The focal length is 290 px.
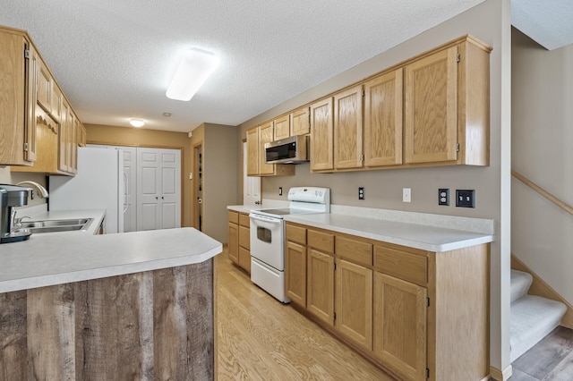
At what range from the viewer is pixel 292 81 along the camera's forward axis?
3379 millimetres

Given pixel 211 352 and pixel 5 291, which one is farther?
pixel 211 352

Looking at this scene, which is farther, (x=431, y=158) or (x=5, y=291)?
(x=431, y=158)

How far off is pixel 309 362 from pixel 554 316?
6.60ft

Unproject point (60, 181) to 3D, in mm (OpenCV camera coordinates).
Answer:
(-2859, -119, 3697)

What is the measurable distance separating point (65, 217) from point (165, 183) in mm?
3289

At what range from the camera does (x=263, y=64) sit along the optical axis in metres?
2.89

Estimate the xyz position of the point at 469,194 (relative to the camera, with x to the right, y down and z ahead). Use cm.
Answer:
(123, 3, 196)

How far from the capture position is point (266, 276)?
3244 millimetres

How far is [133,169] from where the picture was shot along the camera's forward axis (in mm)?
5859

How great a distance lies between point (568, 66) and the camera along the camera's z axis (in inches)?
95.5

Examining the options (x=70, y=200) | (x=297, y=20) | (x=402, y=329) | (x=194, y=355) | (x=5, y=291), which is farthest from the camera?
(x=70, y=200)

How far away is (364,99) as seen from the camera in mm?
2467

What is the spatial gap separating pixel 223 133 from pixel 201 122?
17.3 inches

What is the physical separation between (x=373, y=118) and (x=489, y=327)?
1.65 metres

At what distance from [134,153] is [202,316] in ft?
17.9

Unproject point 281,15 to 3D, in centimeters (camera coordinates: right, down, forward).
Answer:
(-3, -124, 206)

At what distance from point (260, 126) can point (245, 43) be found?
5.83 ft

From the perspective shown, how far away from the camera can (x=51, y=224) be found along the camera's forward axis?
2764mm

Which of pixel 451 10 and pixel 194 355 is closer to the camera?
pixel 194 355

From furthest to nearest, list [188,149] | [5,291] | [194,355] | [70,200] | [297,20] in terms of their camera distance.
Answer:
1. [188,149]
2. [70,200]
3. [297,20]
4. [194,355]
5. [5,291]

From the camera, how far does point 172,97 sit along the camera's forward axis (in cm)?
337

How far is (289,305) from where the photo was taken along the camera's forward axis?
9.74 feet
